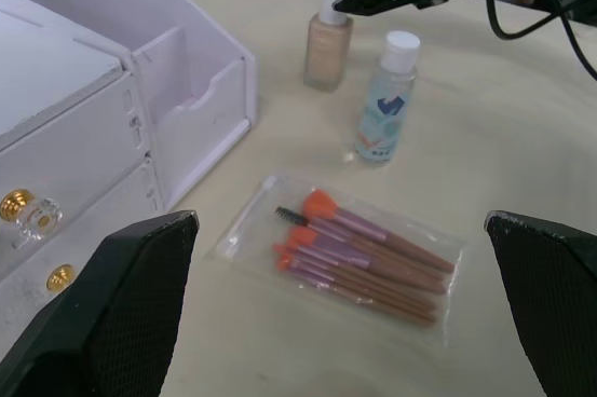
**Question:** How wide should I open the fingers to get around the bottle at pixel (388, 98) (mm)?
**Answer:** Looks like 29 mm.

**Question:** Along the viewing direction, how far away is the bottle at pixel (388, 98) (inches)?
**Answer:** Roughly 12 in from the viewpoint.

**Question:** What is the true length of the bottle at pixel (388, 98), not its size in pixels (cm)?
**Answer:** Roughly 10 cm at its longest.

